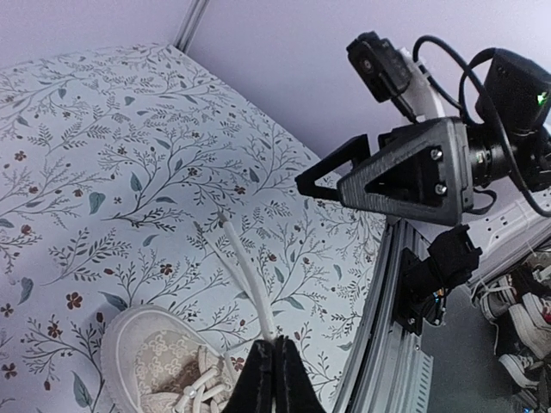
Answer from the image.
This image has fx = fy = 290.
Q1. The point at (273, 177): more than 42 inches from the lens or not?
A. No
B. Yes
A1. A. No

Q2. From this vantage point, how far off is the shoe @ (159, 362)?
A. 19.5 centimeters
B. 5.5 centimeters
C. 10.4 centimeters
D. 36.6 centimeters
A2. A. 19.5 centimeters

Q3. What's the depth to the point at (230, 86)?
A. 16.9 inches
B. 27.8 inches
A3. B. 27.8 inches

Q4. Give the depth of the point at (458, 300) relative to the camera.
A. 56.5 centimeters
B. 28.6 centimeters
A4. A. 56.5 centimeters

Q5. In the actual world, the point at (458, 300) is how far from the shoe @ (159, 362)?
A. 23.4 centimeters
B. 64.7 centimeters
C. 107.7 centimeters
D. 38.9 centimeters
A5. B. 64.7 centimeters

